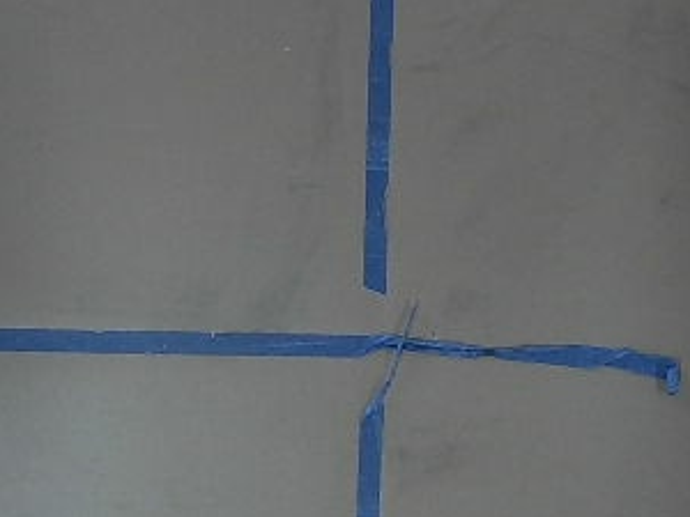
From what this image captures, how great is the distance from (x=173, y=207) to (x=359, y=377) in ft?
0.353

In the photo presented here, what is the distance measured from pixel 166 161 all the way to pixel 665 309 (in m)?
0.223

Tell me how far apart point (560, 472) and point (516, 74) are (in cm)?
17.3

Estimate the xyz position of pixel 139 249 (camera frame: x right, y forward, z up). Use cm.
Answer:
(-8.7, 45.3, 0.4)

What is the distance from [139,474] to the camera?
1.497 ft

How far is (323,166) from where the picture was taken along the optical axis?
17.91 inches

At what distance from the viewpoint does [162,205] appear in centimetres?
45.2

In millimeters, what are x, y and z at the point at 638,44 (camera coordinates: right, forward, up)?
(124, 459, 90)

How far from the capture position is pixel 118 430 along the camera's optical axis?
45.5 centimetres

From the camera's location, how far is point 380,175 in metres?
0.456

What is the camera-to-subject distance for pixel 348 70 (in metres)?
0.454

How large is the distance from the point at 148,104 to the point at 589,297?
0.205 m

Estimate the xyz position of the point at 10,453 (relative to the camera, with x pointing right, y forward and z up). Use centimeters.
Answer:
(-14.4, 45.3, -8.4)

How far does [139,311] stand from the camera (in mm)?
454

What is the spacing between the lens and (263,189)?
454 millimetres

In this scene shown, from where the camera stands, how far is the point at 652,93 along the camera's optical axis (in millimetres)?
460

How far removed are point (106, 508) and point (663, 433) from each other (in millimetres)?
246
